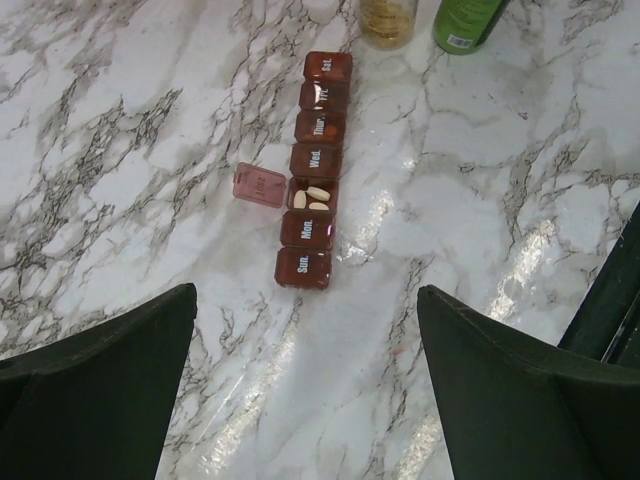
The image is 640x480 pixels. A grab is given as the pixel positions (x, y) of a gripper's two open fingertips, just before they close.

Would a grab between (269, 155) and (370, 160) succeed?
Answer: Yes

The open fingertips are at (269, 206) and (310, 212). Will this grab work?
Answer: No

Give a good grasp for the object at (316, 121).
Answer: [[286, 158], [351, 191]]

